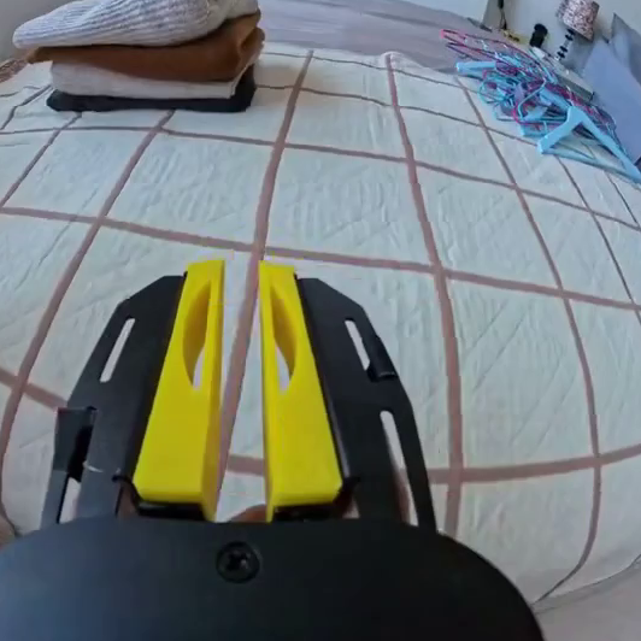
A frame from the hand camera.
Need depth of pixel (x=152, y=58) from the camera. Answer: Approx. 33.6 cm.
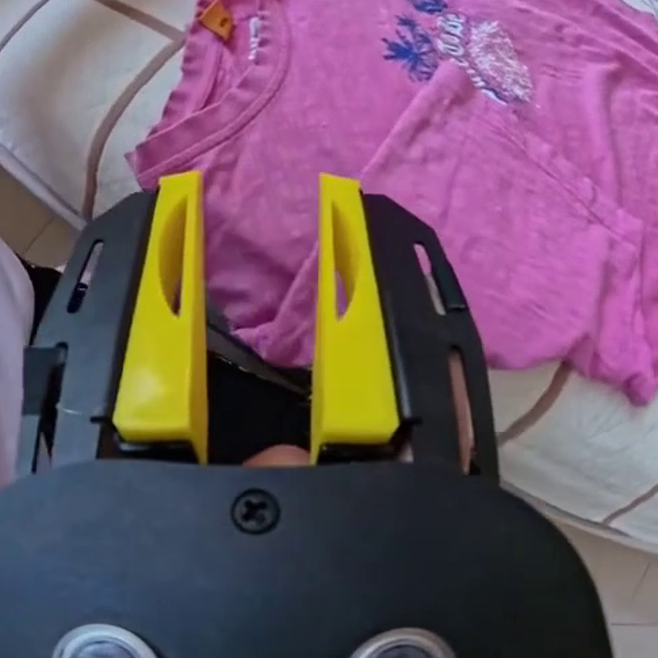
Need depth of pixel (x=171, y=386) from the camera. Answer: Approx. 6.7 cm.
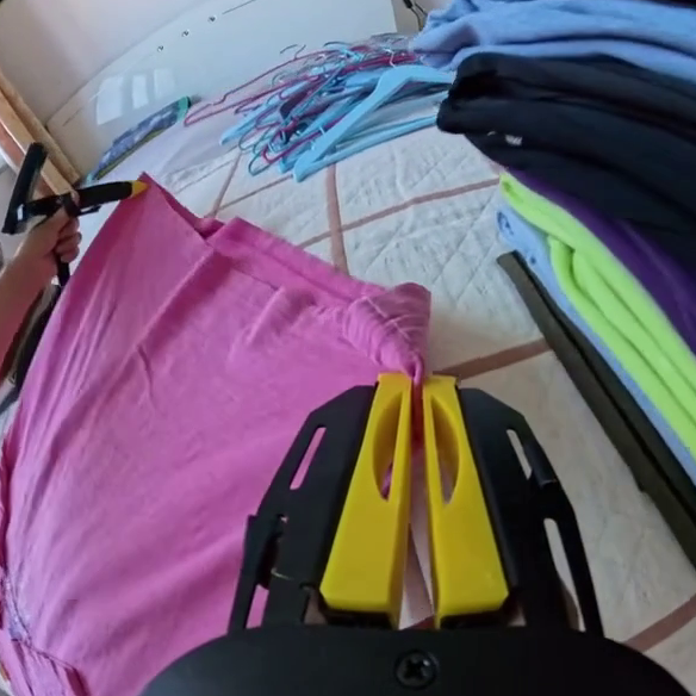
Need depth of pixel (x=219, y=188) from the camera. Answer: Approx. 50.9 cm.
